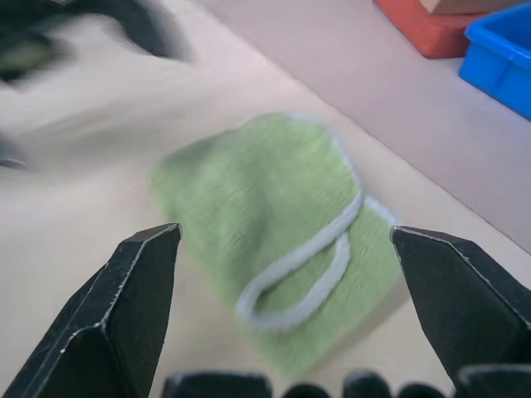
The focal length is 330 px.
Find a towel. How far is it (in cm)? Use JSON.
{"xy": [274, 208], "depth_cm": 26.0}
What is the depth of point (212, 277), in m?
0.23
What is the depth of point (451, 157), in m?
0.32
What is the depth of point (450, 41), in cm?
41.6
